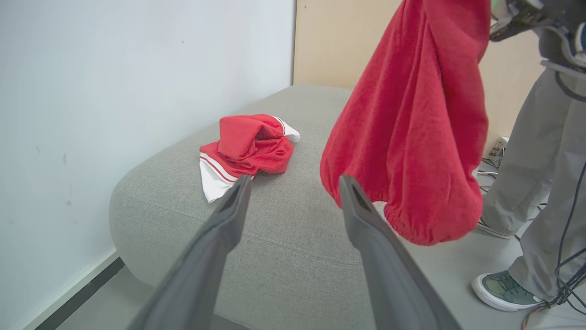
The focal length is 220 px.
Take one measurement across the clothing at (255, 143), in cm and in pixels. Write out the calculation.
Actual size ≈ 20.4 cm
Opposite edges: (200, 167), (292, 128)
Size in the image = sqrt((292 - 200)^2 + (167 - 128)^2) = 100 px
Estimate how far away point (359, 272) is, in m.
0.32
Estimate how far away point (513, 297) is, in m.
0.56
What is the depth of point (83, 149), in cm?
45.5
